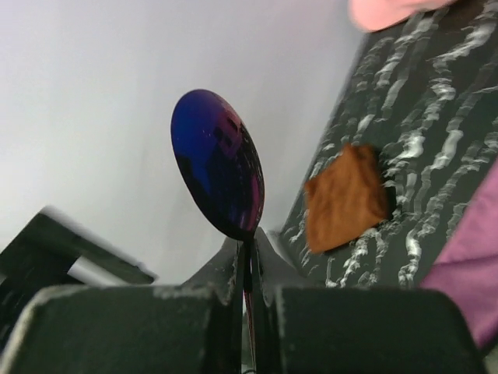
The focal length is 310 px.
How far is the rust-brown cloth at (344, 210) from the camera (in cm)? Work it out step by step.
True size ≈ 14.2 cm
Edges: (332, 162), (352, 239)
Size in pixels = sqrt((352 - 332)^2 + (239 - 162)^2) = 80 px
Depth = focal length * true size / size in pixels = 310 * 14.2 / 80 = 55.0 cm
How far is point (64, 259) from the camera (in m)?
0.258
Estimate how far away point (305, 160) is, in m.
0.701
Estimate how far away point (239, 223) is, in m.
0.107
